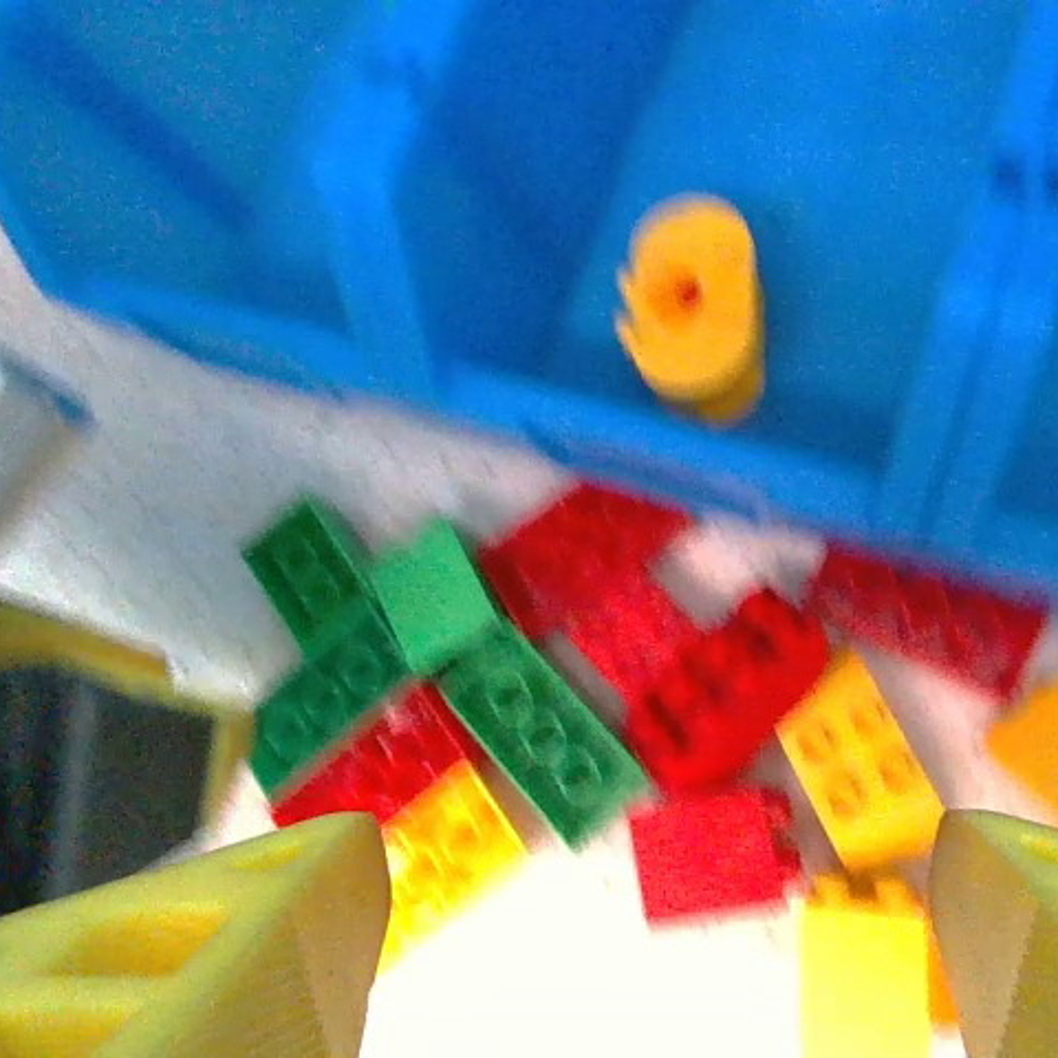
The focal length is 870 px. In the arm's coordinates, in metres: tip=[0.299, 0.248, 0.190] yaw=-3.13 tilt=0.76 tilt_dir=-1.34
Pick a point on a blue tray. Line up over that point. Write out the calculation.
Blue tray: pixel (267, 331)
Where the gripper would land: (770, 813)
Offset right in the image: about -0.148 m
Offset up in the image: about 0.146 m
Image right, in the arm's axes = (cos(yaw), sin(yaw)) = (cos(-3.13), sin(-3.13)) = (-1.000, -0.012)
Image up, in the arm's axes = (-sin(yaw), cos(yaw)) = (0.012, -1.000)
Move = offset right * image right + offset up * image up = -0.148 * (-1.000, -0.012) + 0.146 * (0.012, -1.000) = (0.150, -0.144) m
New position = tip + move = (0.299, 0.248) + (0.150, -0.144) = (0.449, 0.104) m
Distance to move = sqrt(0.150^2 + (-0.144)^2) = 0.208 m
Already lined up (within 0.02 m)? 0.208 >= 0.02, so no
